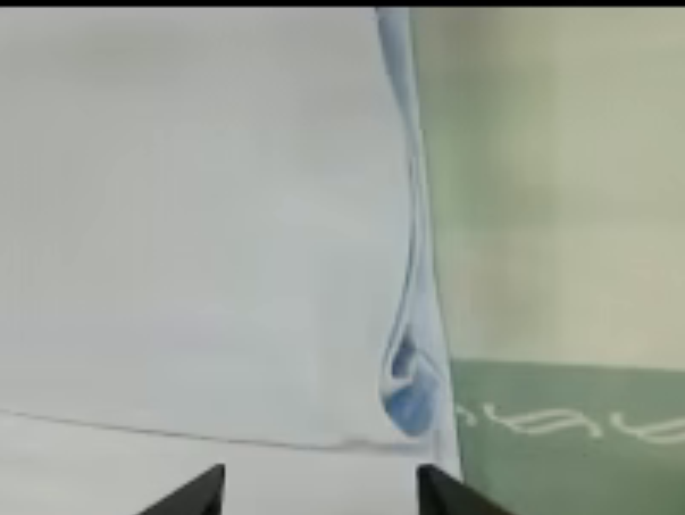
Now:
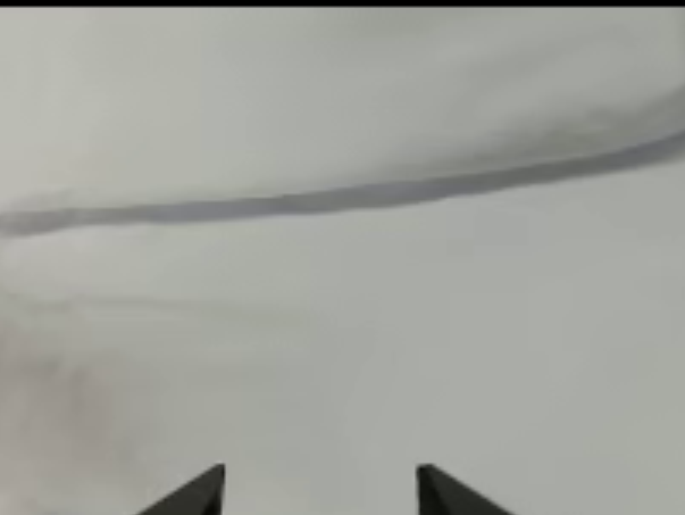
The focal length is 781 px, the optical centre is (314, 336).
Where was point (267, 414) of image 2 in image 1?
out of view
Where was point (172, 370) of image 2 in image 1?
out of view
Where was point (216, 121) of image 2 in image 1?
out of view
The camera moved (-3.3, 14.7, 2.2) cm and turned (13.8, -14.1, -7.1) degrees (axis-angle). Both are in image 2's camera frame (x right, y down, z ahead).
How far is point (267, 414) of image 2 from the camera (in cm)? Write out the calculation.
Match in image 1: out of view, so can't triangulate
Depth ≈ 35.0 cm
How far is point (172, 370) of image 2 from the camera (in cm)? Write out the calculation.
Match in image 1: out of view, so can't triangulate
Depth ≈ 38.6 cm
